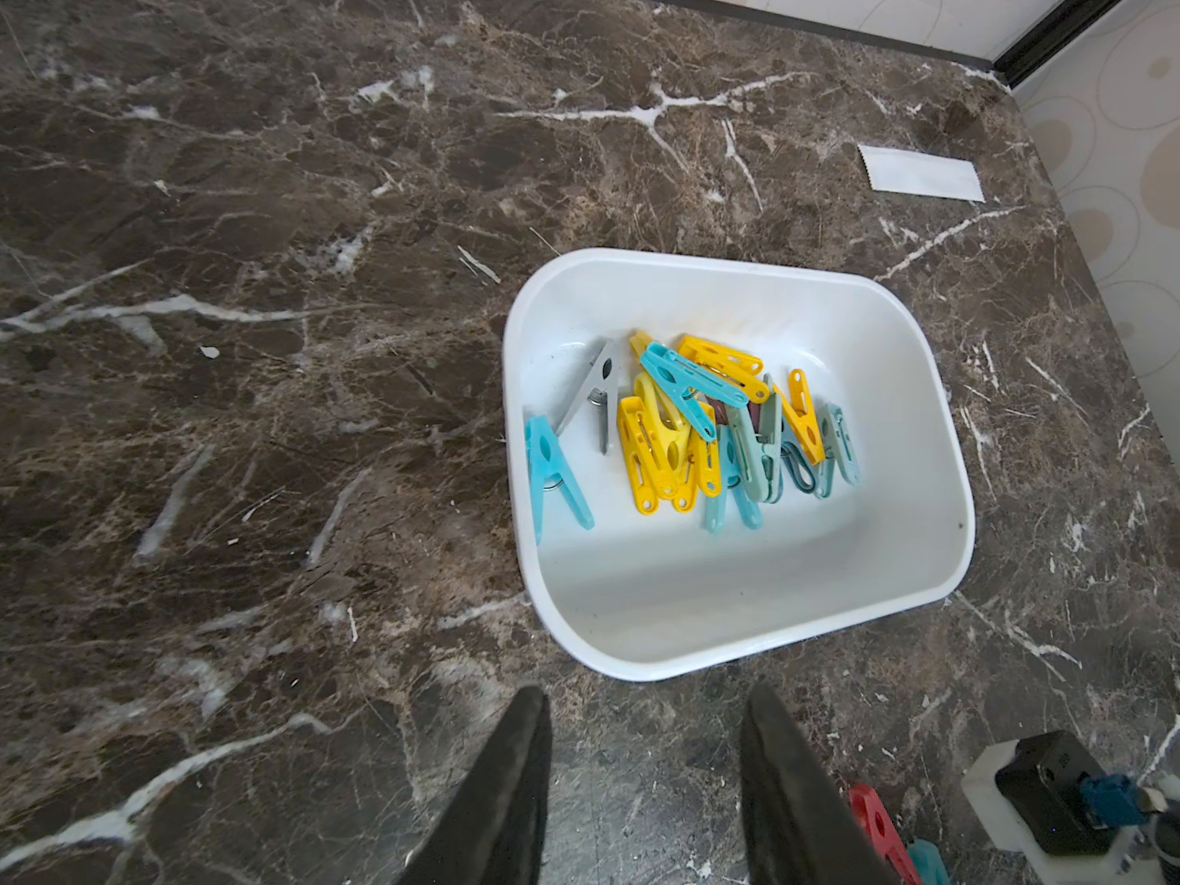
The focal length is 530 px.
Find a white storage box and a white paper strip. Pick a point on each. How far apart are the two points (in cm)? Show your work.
White storage box: at (659, 599), depth: about 26.2 cm
White paper strip: at (911, 173), depth: about 45.9 cm
Gap in the image plane: about 36.3 cm
Depth gap = 45.9 - 26.2 = 19.7 cm
Straight-line distance = sqrt(gap in the image plane^2 + depth gap^2) = sqrt(36.3^2 + 19.7^2) = 41.3 cm
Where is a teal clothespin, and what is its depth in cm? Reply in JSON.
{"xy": [543, 451], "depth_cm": 25.0}
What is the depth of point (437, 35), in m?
0.30
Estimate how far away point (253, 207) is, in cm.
23.5
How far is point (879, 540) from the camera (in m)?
0.32
